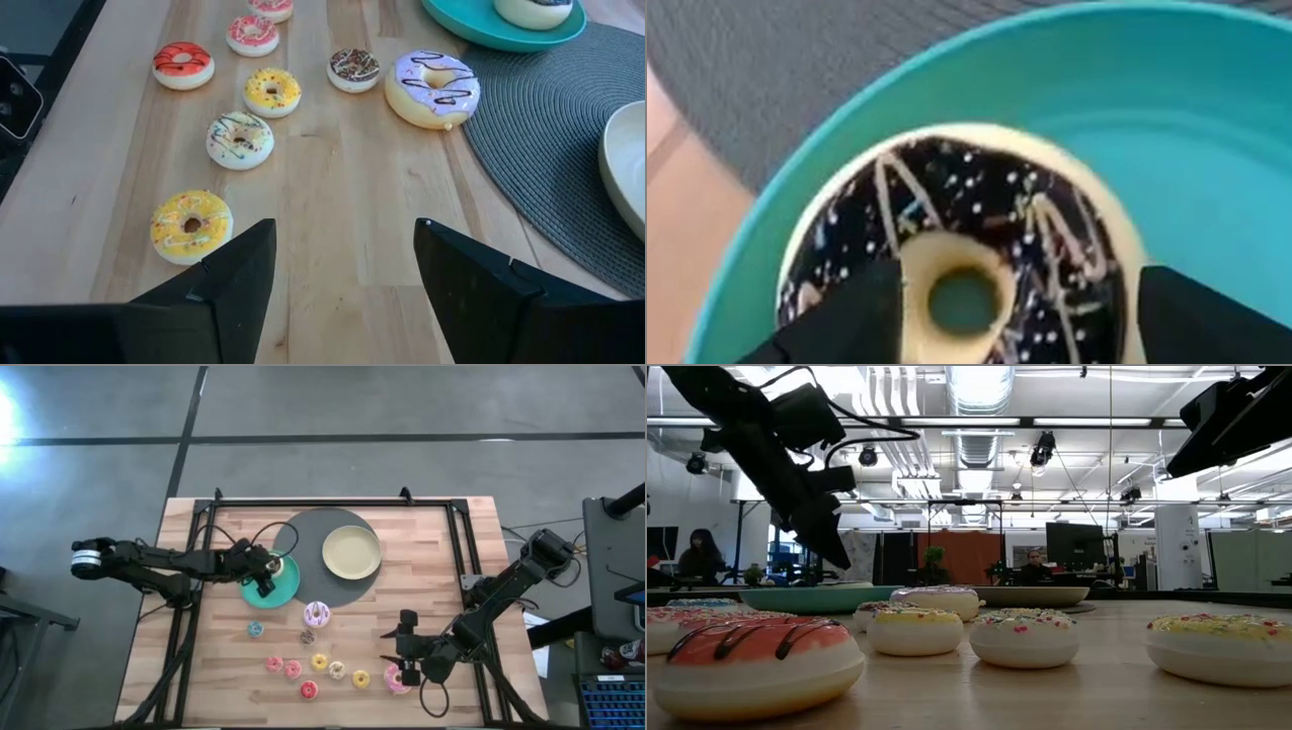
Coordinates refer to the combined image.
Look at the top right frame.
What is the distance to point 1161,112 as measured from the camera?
169 millimetres

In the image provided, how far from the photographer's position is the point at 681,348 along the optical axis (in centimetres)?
17.4

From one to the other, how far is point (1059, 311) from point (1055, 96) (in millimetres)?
62

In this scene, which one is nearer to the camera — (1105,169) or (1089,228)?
(1089,228)

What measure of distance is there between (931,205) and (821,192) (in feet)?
0.088

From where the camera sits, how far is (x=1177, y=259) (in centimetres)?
16.0

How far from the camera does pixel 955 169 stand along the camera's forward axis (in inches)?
5.64

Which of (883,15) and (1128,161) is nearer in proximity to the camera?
(1128,161)

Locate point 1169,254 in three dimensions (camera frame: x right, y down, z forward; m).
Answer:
(0.050, 0.018, 0.161)

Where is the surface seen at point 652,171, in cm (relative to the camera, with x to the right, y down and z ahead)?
(-9.6, -0.3, 19.5)

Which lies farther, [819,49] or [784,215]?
[819,49]

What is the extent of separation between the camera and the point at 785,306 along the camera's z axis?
0.456ft

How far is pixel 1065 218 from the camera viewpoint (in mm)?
136

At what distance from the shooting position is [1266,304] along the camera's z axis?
0.154 m

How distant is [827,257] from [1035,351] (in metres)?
0.048

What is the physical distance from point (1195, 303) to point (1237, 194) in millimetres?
83

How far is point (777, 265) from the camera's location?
0.479ft
